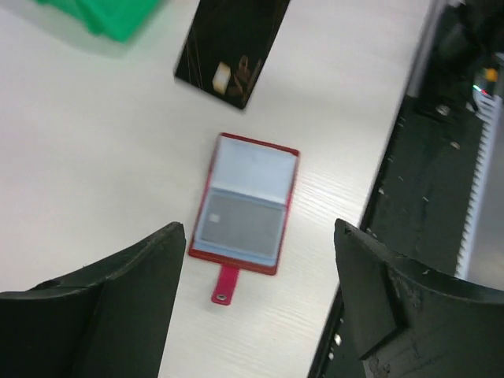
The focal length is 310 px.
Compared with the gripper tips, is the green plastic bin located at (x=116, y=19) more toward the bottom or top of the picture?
top
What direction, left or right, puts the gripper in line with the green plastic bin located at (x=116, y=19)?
left
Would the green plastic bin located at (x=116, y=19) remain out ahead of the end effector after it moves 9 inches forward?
yep
